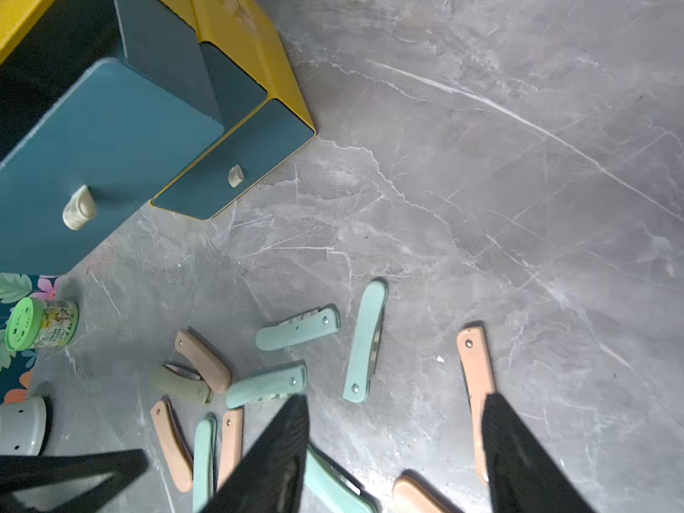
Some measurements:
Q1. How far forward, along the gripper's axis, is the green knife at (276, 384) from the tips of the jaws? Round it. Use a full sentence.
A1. In the pointing direction, the distance still to close between the jaws and the green knife at (276, 384) is 16 centimetres.

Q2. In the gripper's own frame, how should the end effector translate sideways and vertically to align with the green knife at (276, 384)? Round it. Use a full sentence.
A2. To center the green knife at (276, 384) on the tool axis, the gripper moves 11 centimetres left and 19 centimetres down.

